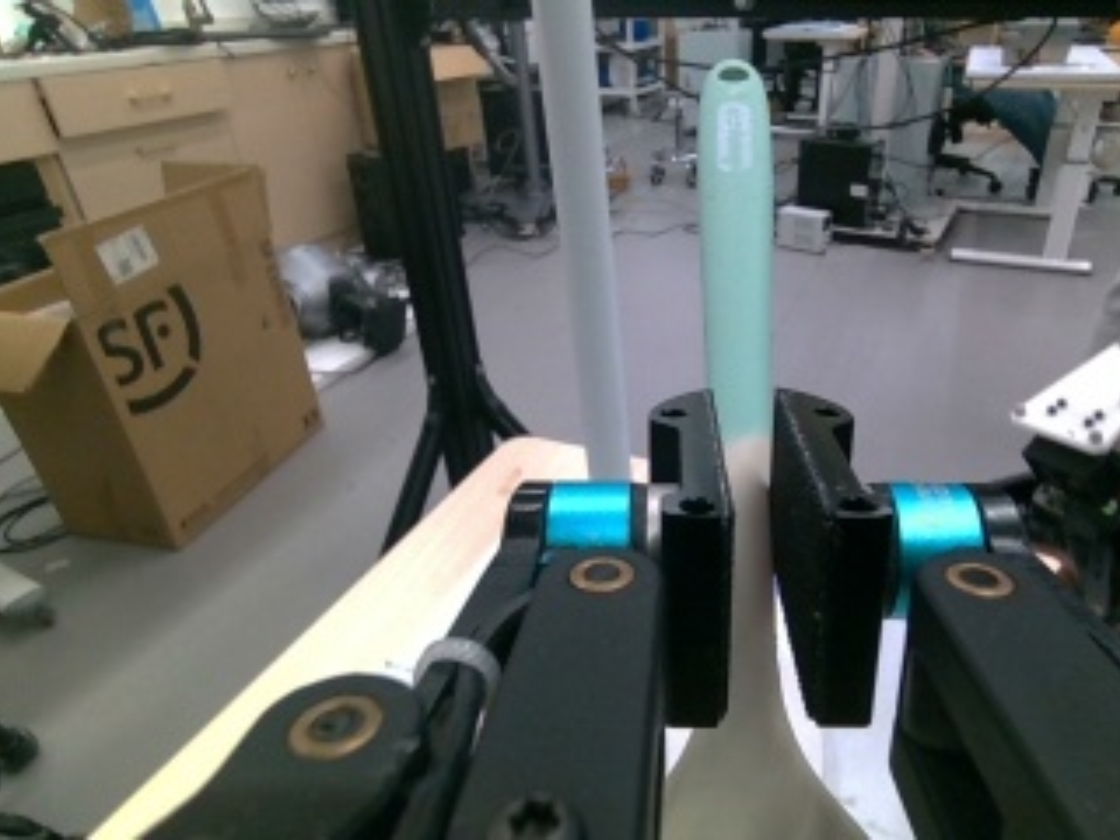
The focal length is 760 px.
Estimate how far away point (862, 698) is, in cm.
8.1
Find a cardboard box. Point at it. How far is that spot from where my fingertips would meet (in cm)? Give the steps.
Where the fingertips would meet: at (733, 470), depth ~ 11.4 cm
Cardboard box: at (134, 351), depth ~ 141.4 cm
Ahead = object depth - fingertip depth = 141.4 - 11.4 = 130.0 cm
Right of the fingertips ~ -101.2 cm
Down from the fingertips ~ -13.6 cm
Total distance = sqrt(ahead**2 + right**2 + down**2) = sqrt(130.0**2 + (-101.2)**2 + (-13.6)**2) = 165.3 cm
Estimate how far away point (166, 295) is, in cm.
146.6
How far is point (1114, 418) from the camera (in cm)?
37.3
